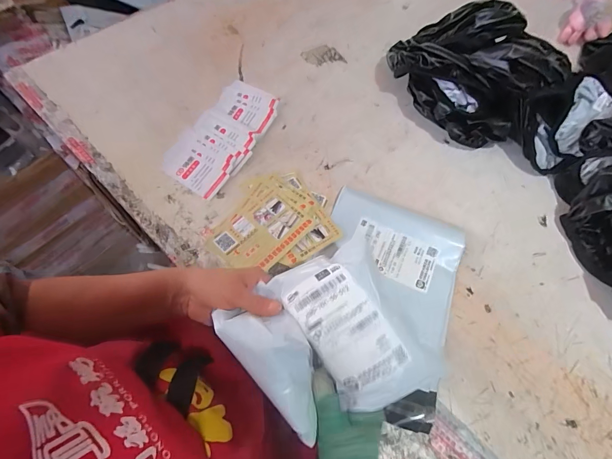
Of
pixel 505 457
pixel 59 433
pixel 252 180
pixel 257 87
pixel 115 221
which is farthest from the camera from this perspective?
pixel 115 221

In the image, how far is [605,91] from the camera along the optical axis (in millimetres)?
593

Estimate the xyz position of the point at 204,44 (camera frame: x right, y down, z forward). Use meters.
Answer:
(-0.190, -0.349, 0.645)

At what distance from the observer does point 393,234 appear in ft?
1.744

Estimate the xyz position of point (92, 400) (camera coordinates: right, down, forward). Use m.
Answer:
(-0.178, 0.143, 0.286)

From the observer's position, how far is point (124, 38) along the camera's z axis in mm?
614

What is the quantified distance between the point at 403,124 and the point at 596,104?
325mm

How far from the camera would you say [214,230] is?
1.695ft

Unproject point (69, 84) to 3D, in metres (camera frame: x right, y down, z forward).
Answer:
(-0.412, -0.252, 0.598)

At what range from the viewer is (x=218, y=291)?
0.388 meters

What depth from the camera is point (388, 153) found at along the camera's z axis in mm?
602

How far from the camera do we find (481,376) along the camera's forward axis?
453 millimetres

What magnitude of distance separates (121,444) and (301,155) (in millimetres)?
453

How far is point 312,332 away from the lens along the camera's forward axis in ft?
1.135

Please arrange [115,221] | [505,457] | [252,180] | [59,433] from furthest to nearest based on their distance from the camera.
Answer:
[115,221] > [252,180] > [505,457] > [59,433]

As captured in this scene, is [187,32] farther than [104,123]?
Yes

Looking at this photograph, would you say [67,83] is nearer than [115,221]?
Yes

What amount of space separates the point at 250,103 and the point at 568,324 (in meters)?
0.607

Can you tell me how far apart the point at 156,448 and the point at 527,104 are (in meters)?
0.651

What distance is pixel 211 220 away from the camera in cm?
52.5

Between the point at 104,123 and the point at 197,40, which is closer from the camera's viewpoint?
the point at 104,123

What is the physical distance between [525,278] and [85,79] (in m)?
0.798

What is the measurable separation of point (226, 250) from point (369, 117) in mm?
351
